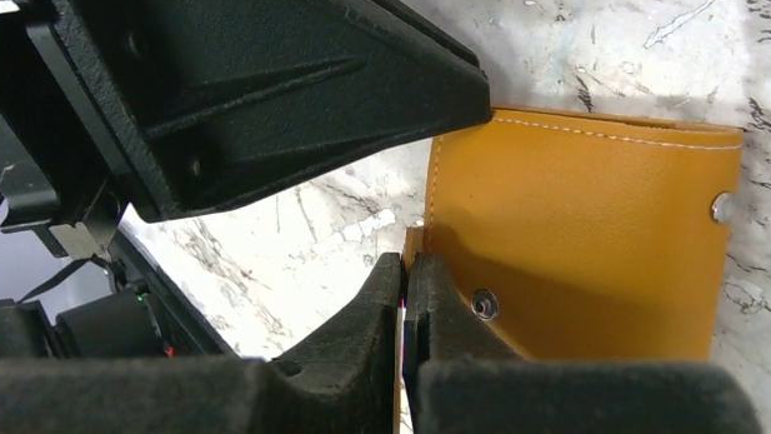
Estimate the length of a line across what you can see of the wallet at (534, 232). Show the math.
Real size ≈ 7.3 cm
Endpoints: (424, 223), (724, 250)
Apparent size = √((724 − 424)² + (250 − 223)²) = 301 px
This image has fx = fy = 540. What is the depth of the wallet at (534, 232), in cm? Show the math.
Distance = focal length × real size / apparent size = 540 × 7.3 / 301 = 13.1 cm
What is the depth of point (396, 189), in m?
0.194
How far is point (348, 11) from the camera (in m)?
0.113
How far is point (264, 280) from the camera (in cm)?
29.0
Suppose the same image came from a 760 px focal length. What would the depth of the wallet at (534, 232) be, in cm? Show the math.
Distance = focal length × real size / apparent size = 760 × 7.3 / 301 = 18.4 cm
